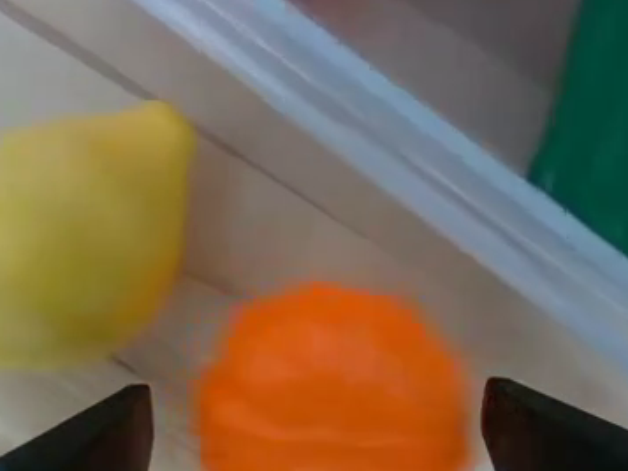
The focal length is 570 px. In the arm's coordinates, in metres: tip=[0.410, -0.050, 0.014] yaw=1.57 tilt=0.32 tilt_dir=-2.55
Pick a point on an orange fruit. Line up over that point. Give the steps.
Orange fruit: pixel (331, 422)
Spot straight below the gripper: (315, 407)
Gap right in the image ≈ 0.004 m
Gap up in the image ≈ 0.002 m
Image right, in the arm's axes = (cos(yaw), sin(yaw)) = (cos(1.57), sin(1.57)) = (0.001, 1.000)
Image up, in the arm's axes = (-sin(yaw), cos(yaw)) = (-1.000, 0.001)
Move = gap right · image right + gap up · image up = 0.004 · (0.001, 1.000) + 0.002 · (-1.000, 0.001) = (-0.002, 0.004) m
Goal = tip + move = (0.410, -0.050) + (-0.002, 0.004) = (0.408, -0.046) m
Length of the move = √((-0.002)² + 0.004²) = 0.004 m
Lined up before moving (within 0.02 m)? 0.004 < 0.02, so yes
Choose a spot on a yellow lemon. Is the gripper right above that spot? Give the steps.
Yellow lemon: pixel (53, 232)
Spot straight below the gripper: (315, 407)
Gap right in the image ≈ -0.040 m
Gap up in the image ≈ 0.032 m
Image right, in the arm's axes = (cos(yaw), sin(yaw)) = (cos(1.57), sin(1.57)) = (0.001, 1.000)
Image up, in the arm's axes = (-sin(yaw), cos(yaw)) = (-1.000, 0.001)
Move = gap right · image right + gap up · image up = -0.040 · (0.001, 1.000) + 0.032 · (-1.000, 0.001) = (-0.032, -0.040) m
Goal = tip + move = (0.410, -0.050) + (-0.032, -0.040) = (0.378, -0.090) m
Length of the move = √((-0.032)² + (-0.040)²) = 0.051 m
Lined up (within 0.02 m)? 0.051 ≥ 0.02, so no
